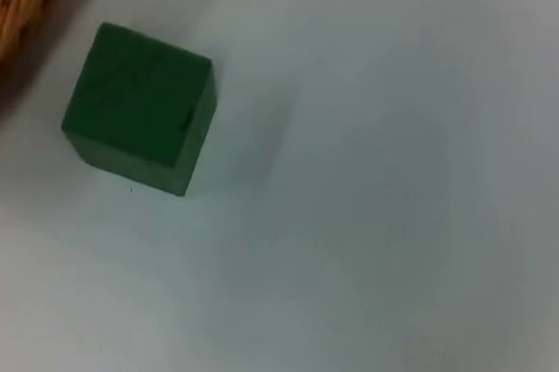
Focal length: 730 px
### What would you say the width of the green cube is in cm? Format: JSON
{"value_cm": 6}

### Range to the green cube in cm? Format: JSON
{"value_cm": 30}

